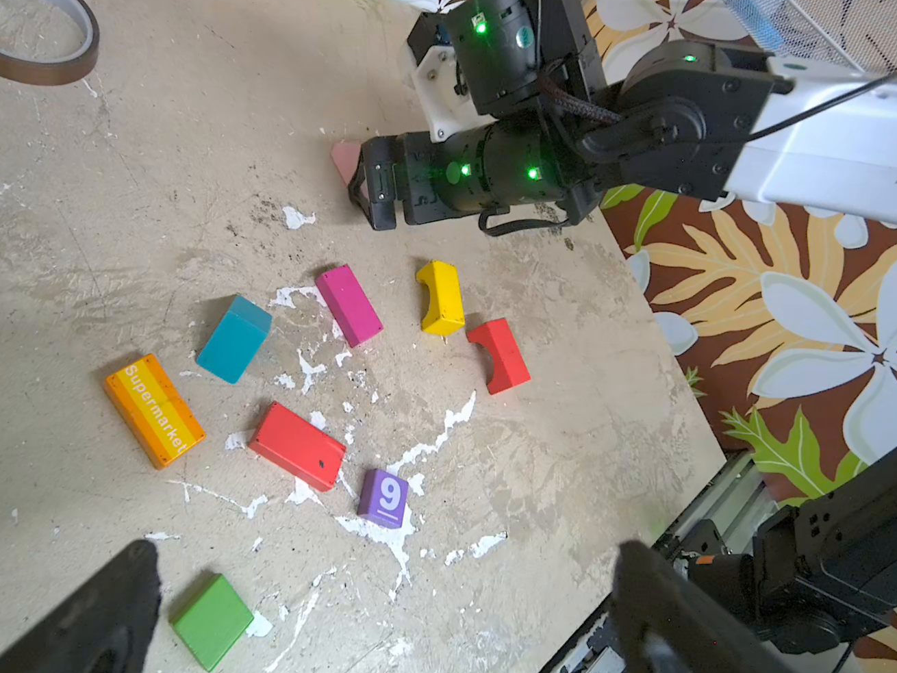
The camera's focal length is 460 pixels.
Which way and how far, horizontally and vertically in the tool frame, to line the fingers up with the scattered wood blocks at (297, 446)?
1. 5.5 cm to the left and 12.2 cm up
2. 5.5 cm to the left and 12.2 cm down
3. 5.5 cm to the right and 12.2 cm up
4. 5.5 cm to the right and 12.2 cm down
2. 5.5 cm to the left and 12.2 cm down
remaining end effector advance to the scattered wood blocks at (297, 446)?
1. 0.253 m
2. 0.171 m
2. 0.171 m
